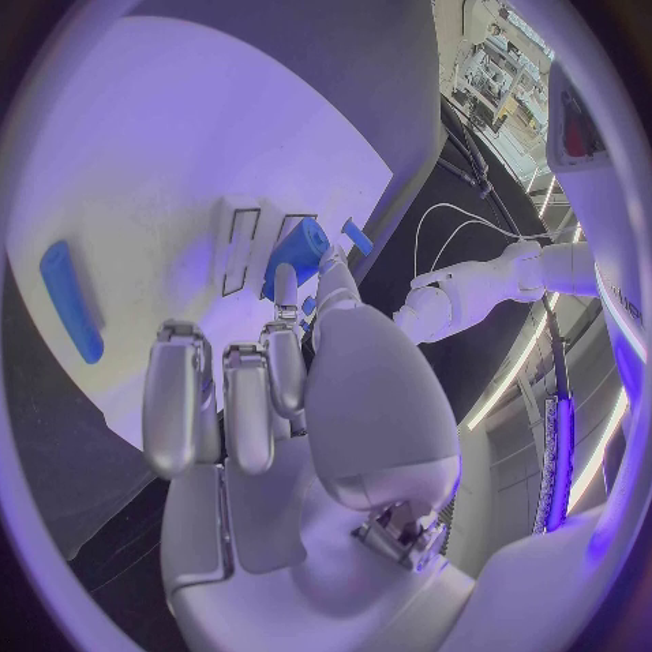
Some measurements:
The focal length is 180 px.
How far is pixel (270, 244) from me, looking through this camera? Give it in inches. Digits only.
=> 4.9
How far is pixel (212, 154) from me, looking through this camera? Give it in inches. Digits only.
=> 2.4
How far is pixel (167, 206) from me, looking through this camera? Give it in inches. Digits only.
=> 2.3
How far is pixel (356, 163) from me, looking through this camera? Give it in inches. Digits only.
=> 6.4
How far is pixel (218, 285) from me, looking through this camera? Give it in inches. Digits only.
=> 4.5
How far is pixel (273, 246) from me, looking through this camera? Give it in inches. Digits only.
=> 5.0
